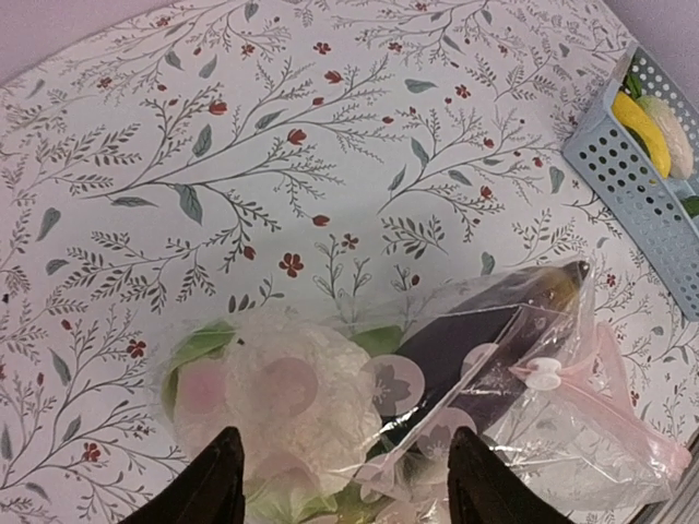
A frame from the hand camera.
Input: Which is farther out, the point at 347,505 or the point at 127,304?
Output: The point at 127,304 is the more distant one.
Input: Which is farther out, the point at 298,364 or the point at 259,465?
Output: The point at 298,364 is the more distant one.
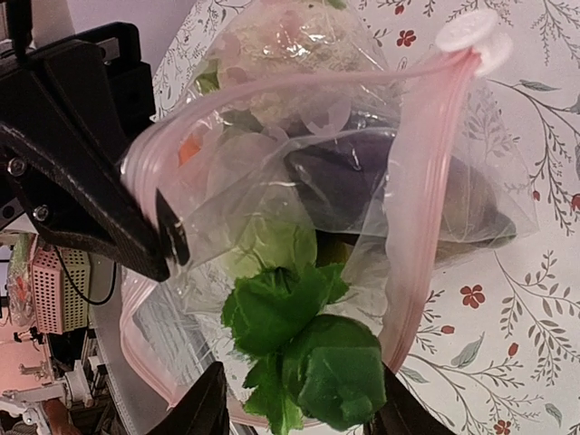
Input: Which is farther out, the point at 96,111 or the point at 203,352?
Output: The point at 203,352 is the more distant one.
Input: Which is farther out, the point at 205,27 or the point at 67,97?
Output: The point at 205,27 is the more distant one.
